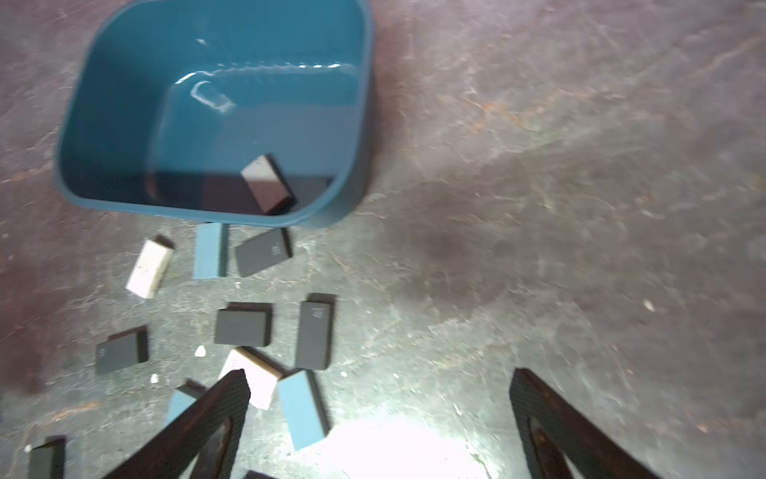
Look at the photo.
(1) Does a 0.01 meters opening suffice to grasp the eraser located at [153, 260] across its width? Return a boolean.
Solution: false
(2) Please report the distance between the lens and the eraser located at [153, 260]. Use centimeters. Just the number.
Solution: 23.9
